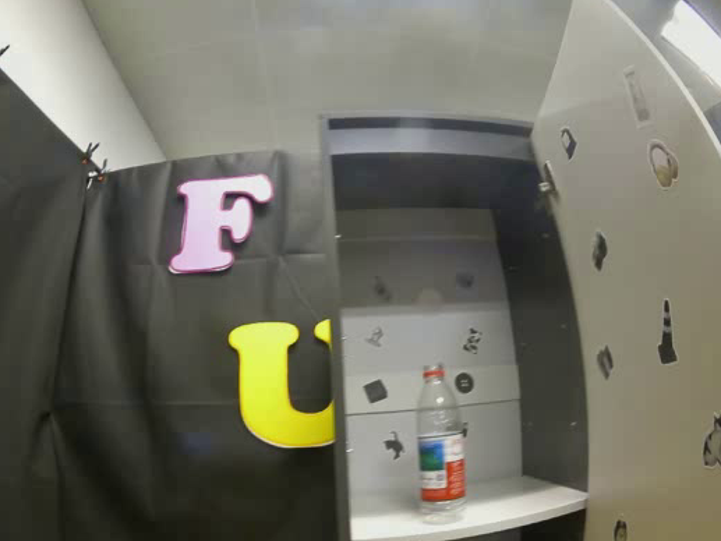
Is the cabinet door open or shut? Wide open.
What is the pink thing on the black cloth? It's a large cut-out letter F.
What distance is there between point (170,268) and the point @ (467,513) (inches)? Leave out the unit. 39.0
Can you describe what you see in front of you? A grey cabinet with small picture stickers has a clear bottle on its shelf, next to a black cloth backdrop with large pink and yellow letters on it.
